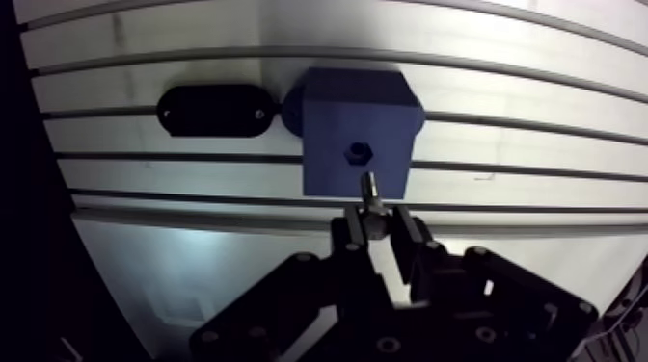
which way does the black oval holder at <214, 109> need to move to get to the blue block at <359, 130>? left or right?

right

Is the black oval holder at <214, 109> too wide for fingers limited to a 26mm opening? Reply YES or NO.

YES

